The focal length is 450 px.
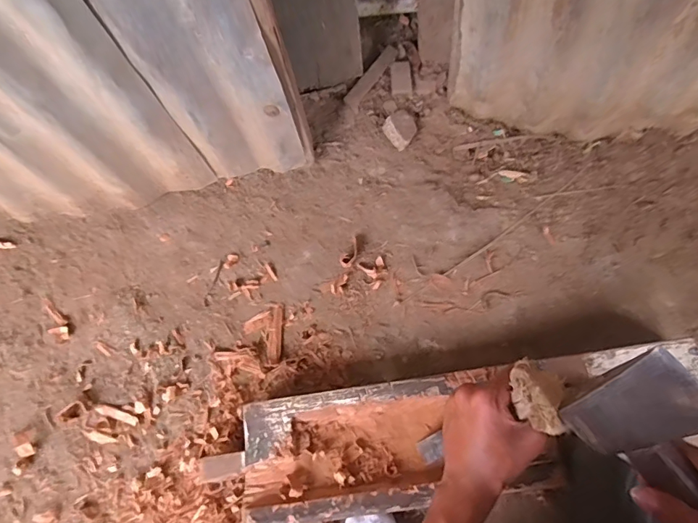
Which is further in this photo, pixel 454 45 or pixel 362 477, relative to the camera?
pixel 454 45

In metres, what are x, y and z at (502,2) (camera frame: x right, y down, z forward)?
(0.169, -0.284, 0.488)

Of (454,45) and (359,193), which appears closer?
(454,45)

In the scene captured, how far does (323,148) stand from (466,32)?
0.849 ft

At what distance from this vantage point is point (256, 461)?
52.2cm

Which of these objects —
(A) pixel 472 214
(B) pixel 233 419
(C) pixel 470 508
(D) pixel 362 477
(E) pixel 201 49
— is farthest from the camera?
(A) pixel 472 214

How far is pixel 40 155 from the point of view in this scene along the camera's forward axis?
550 mm

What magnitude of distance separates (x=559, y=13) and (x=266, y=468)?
0.605 metres

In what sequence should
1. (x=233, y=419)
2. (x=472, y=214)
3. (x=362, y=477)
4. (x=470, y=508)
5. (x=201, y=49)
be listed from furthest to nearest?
(x=472, y=214) > (x=233, y=419) > (x=362, y=477) > (x=201, y=49) > (x=470, y=508)

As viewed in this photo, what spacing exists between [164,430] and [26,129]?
391mm

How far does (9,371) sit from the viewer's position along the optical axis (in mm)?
635

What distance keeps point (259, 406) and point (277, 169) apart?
33.7 centimetres

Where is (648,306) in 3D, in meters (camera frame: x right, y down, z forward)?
(0.401, 0.060, 0.588)

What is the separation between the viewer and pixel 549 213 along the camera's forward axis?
64.1 cm

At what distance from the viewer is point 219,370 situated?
2.020 ft

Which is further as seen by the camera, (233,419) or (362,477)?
(233,419)

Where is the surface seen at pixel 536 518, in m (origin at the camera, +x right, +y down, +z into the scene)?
(0.230, 0.315, 0.545)

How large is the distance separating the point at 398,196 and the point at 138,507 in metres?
0.531

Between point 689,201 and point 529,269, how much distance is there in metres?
0.256

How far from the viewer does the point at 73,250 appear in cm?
67.8

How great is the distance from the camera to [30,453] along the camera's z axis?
0.595m

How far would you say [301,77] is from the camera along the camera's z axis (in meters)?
0.699

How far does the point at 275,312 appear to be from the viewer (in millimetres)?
634
